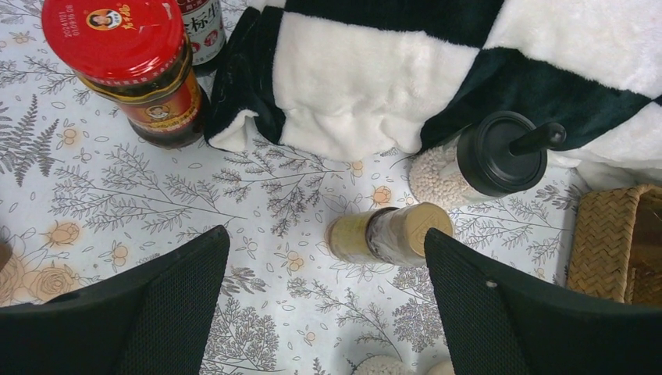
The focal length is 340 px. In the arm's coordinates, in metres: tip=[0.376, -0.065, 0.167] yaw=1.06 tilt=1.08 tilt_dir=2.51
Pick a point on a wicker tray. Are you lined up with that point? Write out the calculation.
Wicker tray: at (614, 269)
Going straight down, the gripper lands at: (289, 244)
Gap right in the image ~ 0.296 m
Gap up in the image ~ -0.022 m
Image right, in the arm's axes = (cos(yaw), sin(yaw)) = (cos(1.06), sin(1.06)) = (0.489, 0.872)
Image up, in the arm's axes = (-sin(yaw), cos(yaw)) = (-0.872, 0.489)
Move = gap right * image right + gap up * image up = 0.296 * (0.489, 0.872) + (-0.022) * (-0.872, 0.489) = (0.164, 0.247) m
Goal = tip + move = (0.376, -0.065) + (0.164, 0.247) = (0.540, 0.182) m
Distance to move = sqrt(0.164**2 + 0.247**2) = 0.296 m
Lined up (within 0.02 m)? 0.296 >= 0.02, so no
